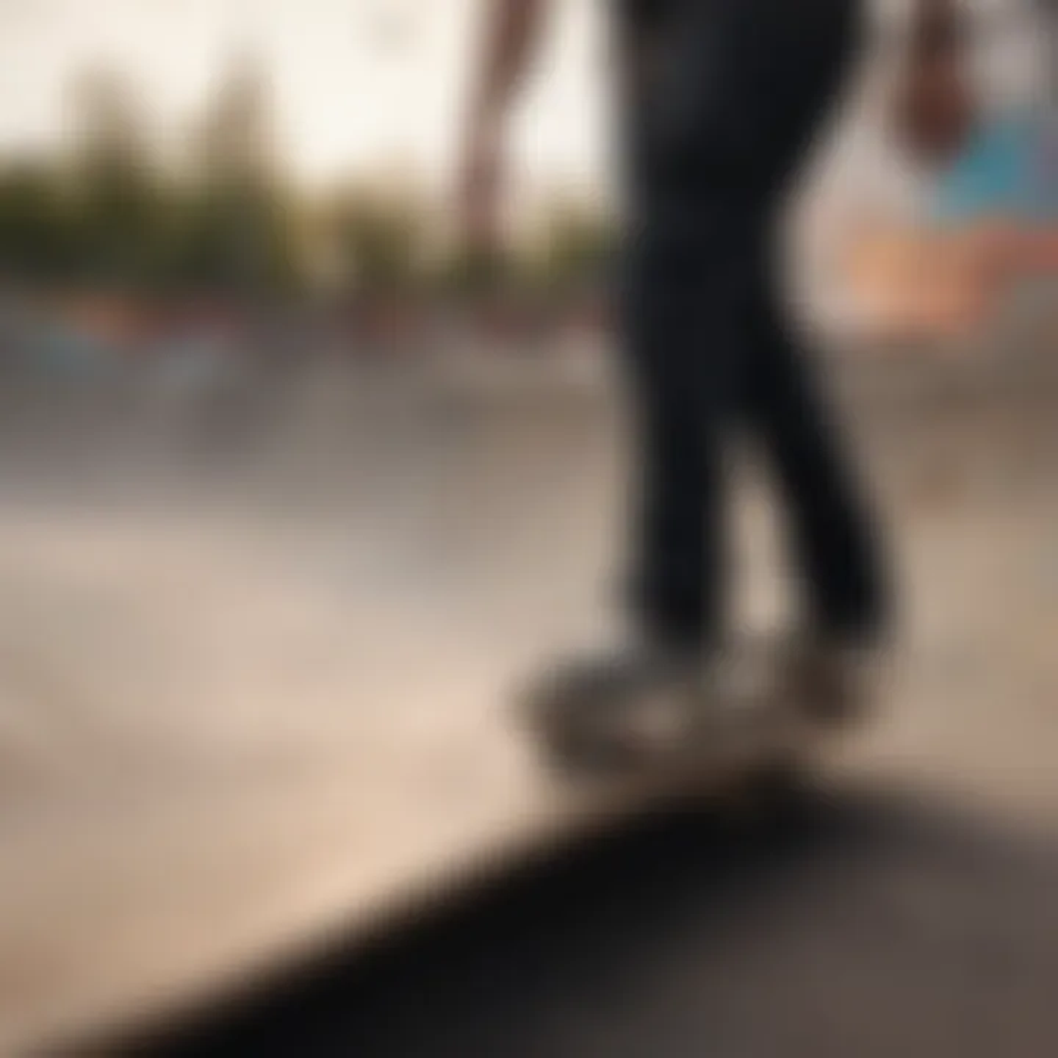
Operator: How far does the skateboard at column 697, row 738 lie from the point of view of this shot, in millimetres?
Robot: approx. 4790 millimetres
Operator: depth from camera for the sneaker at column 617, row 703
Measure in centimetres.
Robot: approx. 473.8 centimetres
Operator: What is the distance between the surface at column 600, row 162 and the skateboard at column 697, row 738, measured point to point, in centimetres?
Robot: approx. 99.7 centimetres
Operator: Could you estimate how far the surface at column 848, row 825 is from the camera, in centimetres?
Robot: approx. 494.4 centimetres
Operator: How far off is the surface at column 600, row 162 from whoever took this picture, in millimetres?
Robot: approx. 5033 millimetres
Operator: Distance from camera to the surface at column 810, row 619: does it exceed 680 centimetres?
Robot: nope
